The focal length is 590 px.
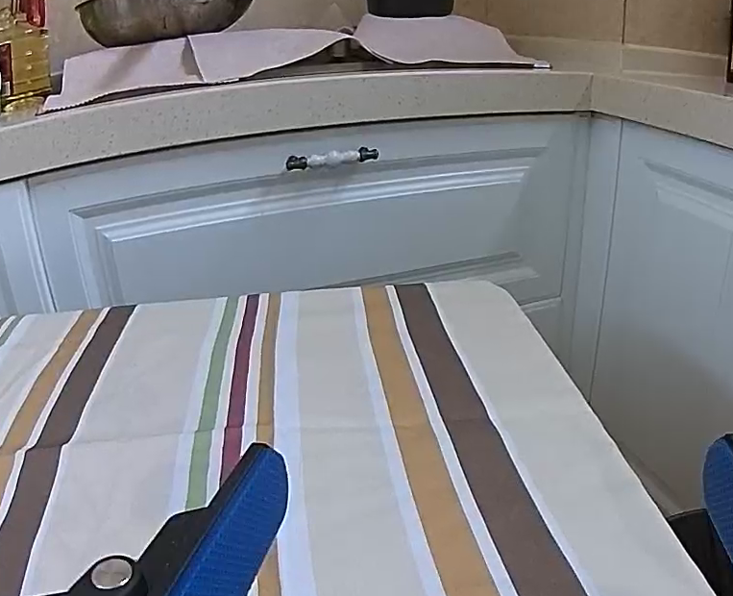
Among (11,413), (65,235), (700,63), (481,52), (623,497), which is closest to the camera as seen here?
(623,497)

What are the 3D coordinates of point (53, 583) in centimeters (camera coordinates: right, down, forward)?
(-17.5, 14.6, 25.5)

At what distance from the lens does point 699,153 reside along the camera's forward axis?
64.5 centimetres

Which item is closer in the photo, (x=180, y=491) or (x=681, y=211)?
(x=180, y=491)

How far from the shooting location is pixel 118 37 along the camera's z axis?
2.619 ft

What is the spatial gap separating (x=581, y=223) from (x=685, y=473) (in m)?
0.440

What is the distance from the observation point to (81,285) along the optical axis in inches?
27.71

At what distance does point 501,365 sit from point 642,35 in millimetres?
774

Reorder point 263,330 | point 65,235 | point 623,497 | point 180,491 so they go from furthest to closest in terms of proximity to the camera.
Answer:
point 65,235
point 263,330
point 180,491
point 623,497

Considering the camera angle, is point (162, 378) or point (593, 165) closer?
point (162, 378)

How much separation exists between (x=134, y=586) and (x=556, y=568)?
0.231 m

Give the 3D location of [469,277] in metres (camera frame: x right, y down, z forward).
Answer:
(0.156, -0.031, 0.888)

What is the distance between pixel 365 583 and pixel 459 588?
44mm

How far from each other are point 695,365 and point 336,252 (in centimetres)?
52.6

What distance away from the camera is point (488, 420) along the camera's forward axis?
36.4 cm

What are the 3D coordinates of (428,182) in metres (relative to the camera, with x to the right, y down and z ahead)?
(0.084, -0.160, 0.801)

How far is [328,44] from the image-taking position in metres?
0.723

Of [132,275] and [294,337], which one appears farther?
[132,275]

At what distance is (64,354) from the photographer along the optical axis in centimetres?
47.6

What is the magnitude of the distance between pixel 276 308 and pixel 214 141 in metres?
0.268

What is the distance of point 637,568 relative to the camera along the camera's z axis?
0.793 ft

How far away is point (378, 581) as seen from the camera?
0.848 feet

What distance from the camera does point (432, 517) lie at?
0.293 meters
